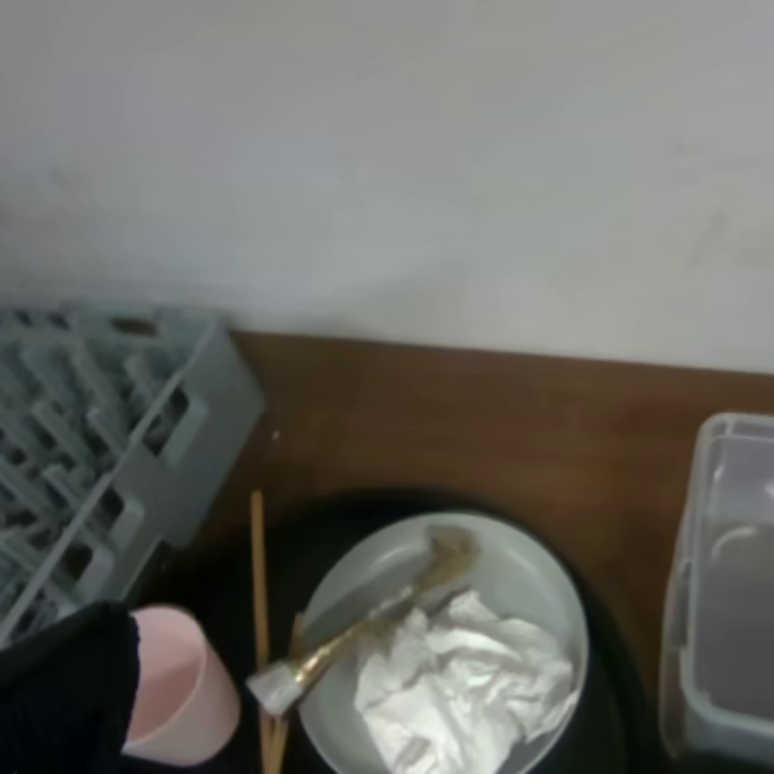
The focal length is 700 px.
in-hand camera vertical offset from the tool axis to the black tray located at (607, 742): down: 11 in
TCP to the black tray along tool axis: 8 in
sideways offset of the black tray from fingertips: right: 3 in
